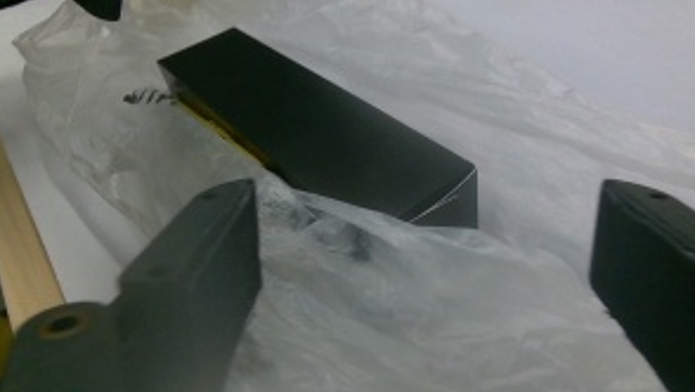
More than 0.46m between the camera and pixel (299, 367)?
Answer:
No.
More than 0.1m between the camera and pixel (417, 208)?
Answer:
Yes.
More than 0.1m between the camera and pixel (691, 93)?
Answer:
Yes.
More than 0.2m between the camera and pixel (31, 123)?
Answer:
Yes.
